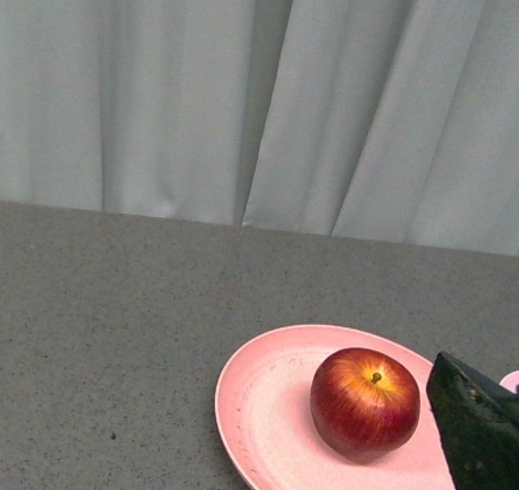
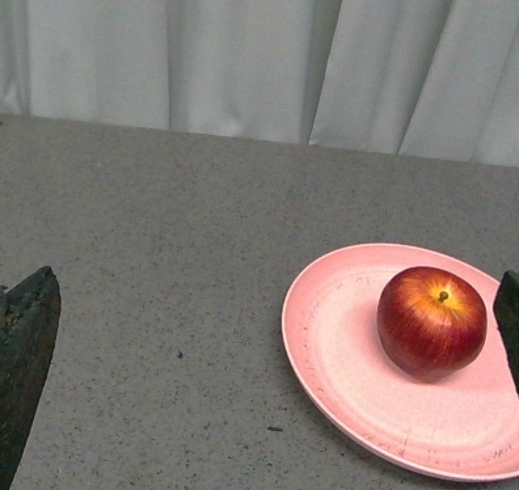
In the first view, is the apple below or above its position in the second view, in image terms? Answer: Below
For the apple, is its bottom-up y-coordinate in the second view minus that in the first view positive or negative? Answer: Positive
